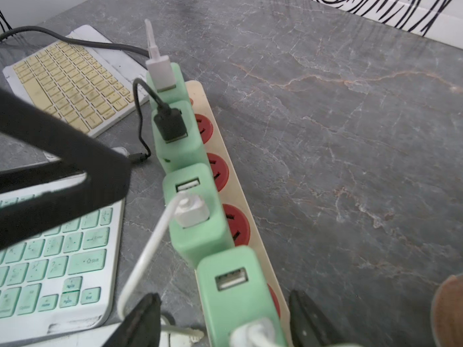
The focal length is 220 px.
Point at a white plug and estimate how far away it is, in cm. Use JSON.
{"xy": [159, 65], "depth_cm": 14.2}
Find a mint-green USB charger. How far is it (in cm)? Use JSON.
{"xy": [236, 305], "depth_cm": 8.0}
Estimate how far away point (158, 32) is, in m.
0.35
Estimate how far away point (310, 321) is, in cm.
7.4
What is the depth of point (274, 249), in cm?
16.5
